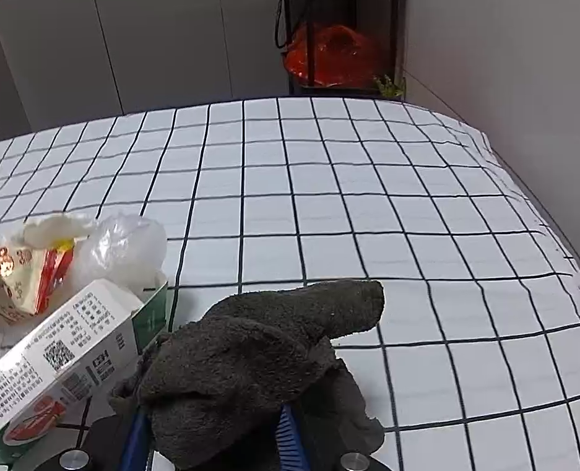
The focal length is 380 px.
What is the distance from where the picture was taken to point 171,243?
25.5 cm

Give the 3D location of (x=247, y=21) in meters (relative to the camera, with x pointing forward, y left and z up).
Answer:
(0.970, 0.089, 0.621)

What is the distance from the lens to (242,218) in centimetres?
27.7

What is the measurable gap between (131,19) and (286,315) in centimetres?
112.6

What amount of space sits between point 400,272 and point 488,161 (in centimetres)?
24.2

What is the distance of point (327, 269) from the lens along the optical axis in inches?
9.39

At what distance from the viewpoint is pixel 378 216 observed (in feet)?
0.925

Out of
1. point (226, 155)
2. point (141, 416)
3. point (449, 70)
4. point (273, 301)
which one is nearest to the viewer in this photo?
point (141, 416)

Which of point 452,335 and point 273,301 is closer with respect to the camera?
point 273,301

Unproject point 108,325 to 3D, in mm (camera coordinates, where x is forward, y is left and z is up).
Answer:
(143, 75, -37)

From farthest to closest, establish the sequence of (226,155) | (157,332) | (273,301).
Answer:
(226,155)
(157,332)
(273,301)

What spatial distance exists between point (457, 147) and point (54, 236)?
378 mm

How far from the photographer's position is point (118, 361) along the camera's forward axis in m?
0.161

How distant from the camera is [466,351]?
19.3cm

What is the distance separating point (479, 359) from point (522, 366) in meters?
0.031

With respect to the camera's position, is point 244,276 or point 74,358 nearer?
point 74,358

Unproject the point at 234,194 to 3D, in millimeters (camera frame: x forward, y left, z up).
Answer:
(299, 43, 33)

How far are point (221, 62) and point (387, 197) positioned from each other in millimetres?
929

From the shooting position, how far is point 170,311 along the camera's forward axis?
0.690ft

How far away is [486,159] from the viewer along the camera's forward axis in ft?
1.272

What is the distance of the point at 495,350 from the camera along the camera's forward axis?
0.635 ft

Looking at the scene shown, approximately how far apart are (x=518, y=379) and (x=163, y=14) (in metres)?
1.133

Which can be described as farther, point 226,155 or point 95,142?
point 95,142
